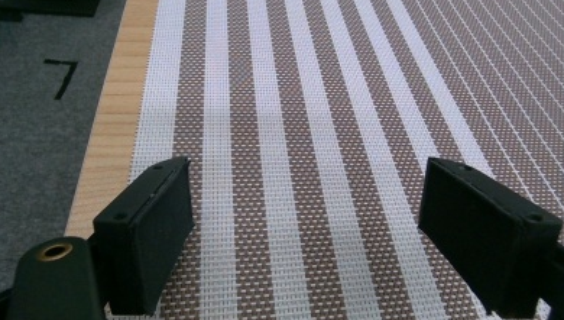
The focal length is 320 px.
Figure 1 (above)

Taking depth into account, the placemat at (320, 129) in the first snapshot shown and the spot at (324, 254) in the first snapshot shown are 2.1 inches apart.
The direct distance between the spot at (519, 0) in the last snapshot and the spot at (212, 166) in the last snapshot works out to 10.2 inches.
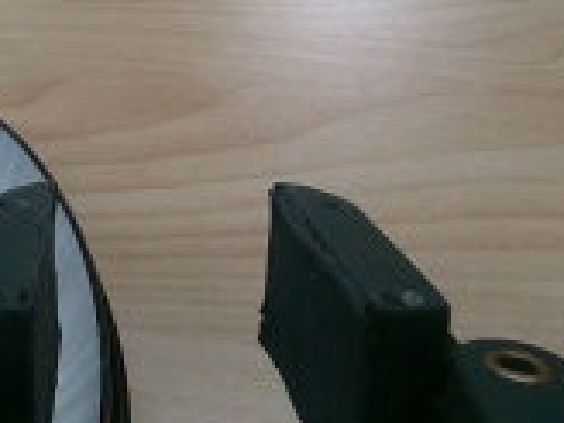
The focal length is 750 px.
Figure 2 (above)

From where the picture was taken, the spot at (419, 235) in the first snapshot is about 4.6 inches away.
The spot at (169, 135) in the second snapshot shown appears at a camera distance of 8.4 inches.
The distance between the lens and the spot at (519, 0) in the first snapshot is 9.1 inches.
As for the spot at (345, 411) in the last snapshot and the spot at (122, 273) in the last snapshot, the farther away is the spot at (122, 273) in the last snapshot.
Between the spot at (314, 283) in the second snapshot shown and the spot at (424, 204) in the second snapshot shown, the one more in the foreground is the spot at (314, 283) in the second snapshot shown.
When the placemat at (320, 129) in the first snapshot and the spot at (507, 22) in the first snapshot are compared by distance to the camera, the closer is the placemat at (320, 129) in the first snapshot.
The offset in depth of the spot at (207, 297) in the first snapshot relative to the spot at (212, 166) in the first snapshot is -1.0 inches.
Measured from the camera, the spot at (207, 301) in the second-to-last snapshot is 3.8 inches away.
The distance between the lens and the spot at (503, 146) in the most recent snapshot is 8.6 inches.
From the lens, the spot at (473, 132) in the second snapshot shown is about 8.7 inches away.
